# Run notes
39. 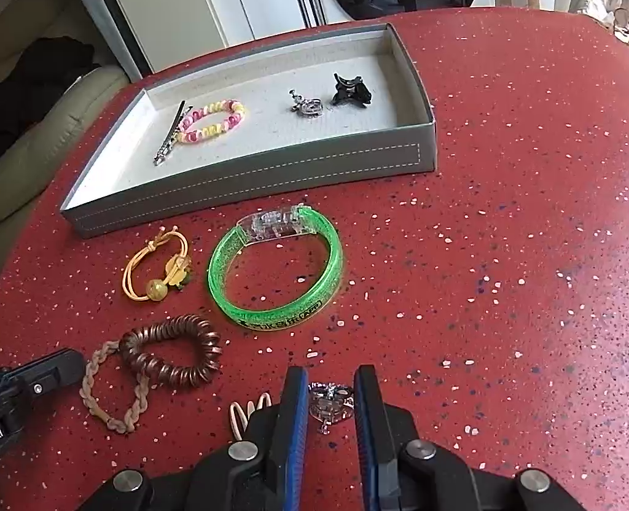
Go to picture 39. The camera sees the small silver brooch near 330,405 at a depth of 12.3 cm.
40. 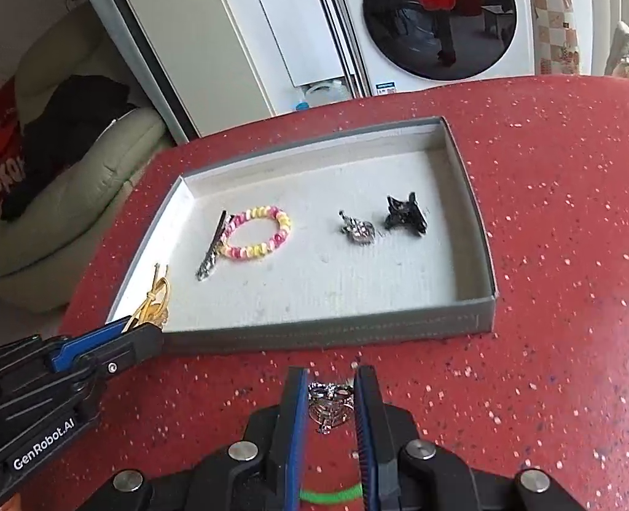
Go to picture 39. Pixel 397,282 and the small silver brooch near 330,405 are 8.2 cm apart.
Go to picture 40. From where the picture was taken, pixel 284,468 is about 6.6 cm away.
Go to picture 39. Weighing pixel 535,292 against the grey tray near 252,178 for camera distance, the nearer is pixel 535,292.
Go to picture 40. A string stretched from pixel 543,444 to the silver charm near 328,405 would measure 13.3 cm.
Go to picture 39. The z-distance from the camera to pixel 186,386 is 17.8 cm.
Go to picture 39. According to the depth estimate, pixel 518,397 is 13.5 cm from the camera.
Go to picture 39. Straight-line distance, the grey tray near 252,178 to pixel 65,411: 19.5 cm.
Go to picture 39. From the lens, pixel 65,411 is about 18.6 cm away.
